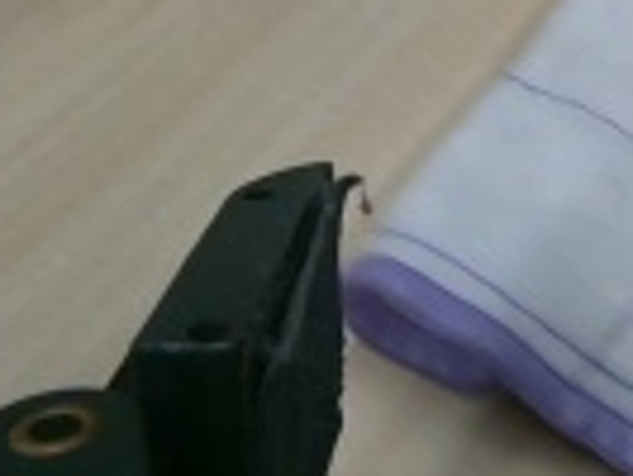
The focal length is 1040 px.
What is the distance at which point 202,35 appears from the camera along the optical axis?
188 millimetres

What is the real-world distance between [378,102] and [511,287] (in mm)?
43

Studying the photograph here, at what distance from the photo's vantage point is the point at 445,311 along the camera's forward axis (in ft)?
0.488

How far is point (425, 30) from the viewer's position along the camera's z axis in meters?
0.185

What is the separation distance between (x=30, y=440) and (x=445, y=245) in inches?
3.69

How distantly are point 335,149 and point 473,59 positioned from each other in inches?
1.20

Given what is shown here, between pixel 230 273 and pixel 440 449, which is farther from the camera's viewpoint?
pixel 440 449

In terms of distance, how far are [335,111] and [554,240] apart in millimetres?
44

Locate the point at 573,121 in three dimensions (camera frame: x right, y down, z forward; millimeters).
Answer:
(43, -20, 169)

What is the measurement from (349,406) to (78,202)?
0.185 ft

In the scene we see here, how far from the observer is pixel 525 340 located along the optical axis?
151 millimetres

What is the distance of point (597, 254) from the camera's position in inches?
6.28

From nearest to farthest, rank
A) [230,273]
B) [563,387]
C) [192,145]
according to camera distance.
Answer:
[230,273] → [563,387] → [192,145]

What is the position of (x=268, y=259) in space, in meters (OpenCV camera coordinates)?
(-0.003, 0.002, 0.082)

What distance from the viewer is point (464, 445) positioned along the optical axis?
148mm

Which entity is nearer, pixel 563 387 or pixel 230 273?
pixel 230 273

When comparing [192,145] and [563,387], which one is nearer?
[563,387]

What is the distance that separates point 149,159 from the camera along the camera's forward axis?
0.580 feet

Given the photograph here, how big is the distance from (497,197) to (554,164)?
1.2 cm

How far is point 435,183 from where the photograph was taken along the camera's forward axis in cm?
16.2

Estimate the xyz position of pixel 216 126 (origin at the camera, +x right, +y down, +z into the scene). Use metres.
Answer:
(-0.016, -0.019, 0.179)

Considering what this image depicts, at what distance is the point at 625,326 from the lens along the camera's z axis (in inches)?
6.06

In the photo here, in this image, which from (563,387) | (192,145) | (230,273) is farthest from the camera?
(192,145)
